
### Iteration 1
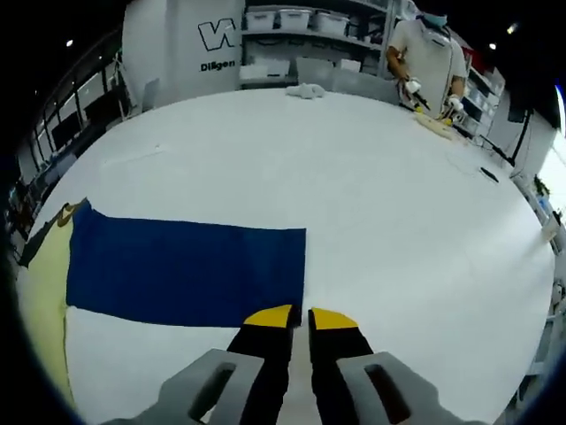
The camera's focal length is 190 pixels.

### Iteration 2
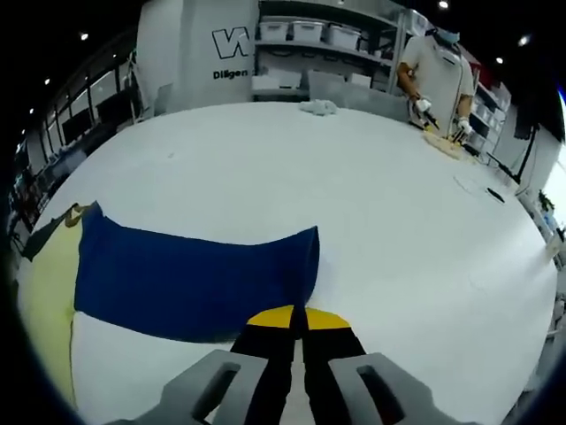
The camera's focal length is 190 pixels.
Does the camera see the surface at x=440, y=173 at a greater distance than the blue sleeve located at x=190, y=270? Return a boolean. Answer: True
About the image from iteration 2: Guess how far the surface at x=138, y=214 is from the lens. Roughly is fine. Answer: Around 20 centimetres.
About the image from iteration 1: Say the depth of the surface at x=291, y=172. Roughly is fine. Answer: Around 24 centimetres.
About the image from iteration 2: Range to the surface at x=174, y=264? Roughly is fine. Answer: Around 15 centimetres.
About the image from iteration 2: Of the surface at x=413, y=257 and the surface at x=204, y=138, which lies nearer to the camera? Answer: The surface at x=413, y=257.
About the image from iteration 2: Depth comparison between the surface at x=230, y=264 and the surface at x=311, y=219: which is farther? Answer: The surface at x=311, y=219.
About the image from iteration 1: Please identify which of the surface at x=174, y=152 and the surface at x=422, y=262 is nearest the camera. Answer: The surface at x=422, y=262.
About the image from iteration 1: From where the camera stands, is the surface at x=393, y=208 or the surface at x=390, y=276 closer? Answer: The surface at x=390, y=276.
